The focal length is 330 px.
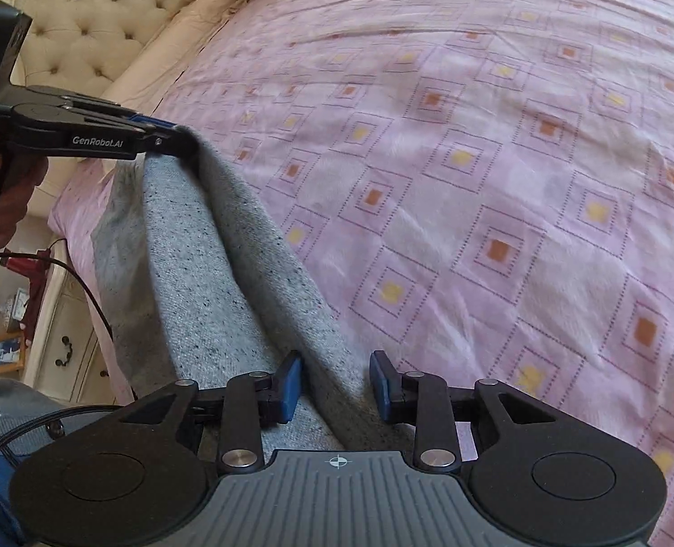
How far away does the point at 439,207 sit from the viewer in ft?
0.599

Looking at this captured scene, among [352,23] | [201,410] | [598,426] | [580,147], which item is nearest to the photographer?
[201,410]

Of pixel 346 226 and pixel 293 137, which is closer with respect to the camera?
pixel 346 226

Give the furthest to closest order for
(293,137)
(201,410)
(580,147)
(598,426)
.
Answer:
(293,137), (580,147), (598,426), (201,410)

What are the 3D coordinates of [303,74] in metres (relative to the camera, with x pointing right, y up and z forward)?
(-0.036, 0.214, 0.314)

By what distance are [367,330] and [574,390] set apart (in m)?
0.111

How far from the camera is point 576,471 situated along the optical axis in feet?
0.142

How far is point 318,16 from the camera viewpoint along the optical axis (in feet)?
1.204

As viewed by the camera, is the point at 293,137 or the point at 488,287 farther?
the point at 293,137

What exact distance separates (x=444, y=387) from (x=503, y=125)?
171 millimetres

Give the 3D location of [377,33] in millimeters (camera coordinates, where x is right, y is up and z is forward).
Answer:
(41, 248, 279)

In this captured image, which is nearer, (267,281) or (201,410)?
(201,410)

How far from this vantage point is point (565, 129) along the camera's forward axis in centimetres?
15.4

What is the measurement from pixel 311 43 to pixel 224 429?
416 mm

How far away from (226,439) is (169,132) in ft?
0.638

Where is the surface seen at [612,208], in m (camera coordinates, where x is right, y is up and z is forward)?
(0.143, 0.035, 0.128)

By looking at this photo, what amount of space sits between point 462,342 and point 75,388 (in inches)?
55.08

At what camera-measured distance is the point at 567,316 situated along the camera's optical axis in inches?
5.02

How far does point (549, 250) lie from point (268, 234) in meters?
0.139

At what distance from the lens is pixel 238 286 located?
16.0 cm

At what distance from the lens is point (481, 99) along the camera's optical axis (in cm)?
19.2

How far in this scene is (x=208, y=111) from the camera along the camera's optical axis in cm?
40.9

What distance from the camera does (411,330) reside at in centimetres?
16.5
